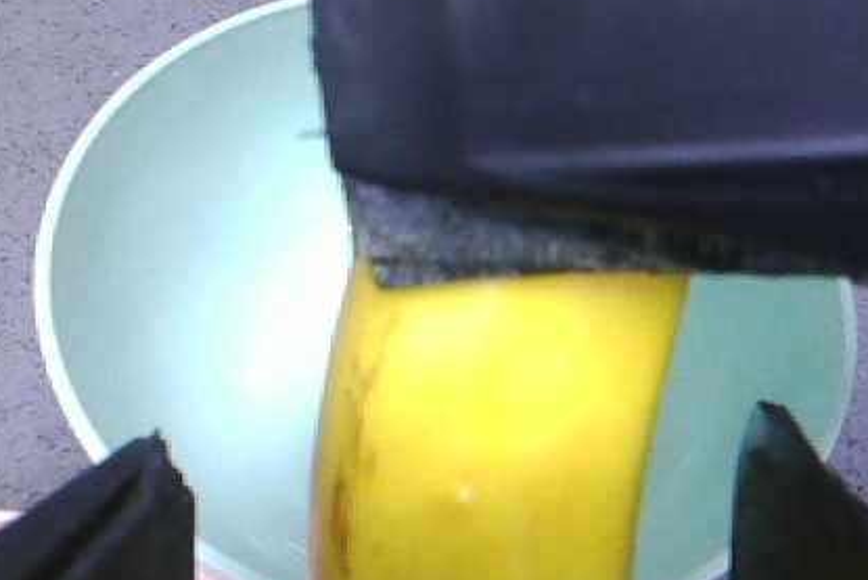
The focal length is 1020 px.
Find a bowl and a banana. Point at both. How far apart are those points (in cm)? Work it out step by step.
Bowl: pixel (197, 294), depth ~ 30.1 cm
Banana: pixel (492, 522), depth ~ 9.7 cm
Offset in the image plane ~ 8.9 cm
Depth offset = 30.1 - 9.7 = 20.4 cm
Total distance = sqrt(offset in the image plane**2 + depth offset**2) = sqrt(8.9**2 + 20.4**2) = 22.3 cm
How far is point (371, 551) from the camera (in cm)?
10.1
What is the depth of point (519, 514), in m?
0.098
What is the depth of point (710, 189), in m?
0.073
